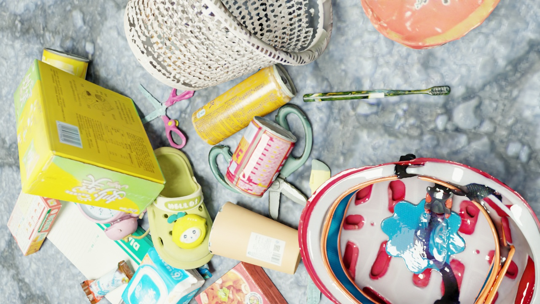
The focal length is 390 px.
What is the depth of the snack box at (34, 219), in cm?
70.3
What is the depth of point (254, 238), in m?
0.507
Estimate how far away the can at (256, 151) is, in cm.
51.8
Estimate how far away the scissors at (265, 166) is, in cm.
56.0
